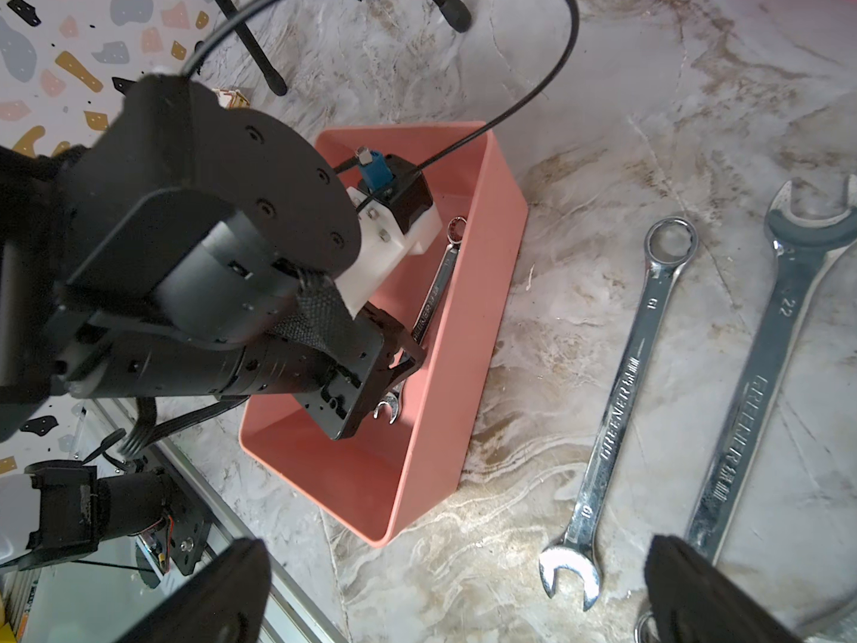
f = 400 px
I need to move sideways to line up with the long combination wrench at [808, 242], and the move is 0.179m to the right.
Measured along the approach axis, the fingertips are short of the long combination wrench at [808, 242] by 0.143m.
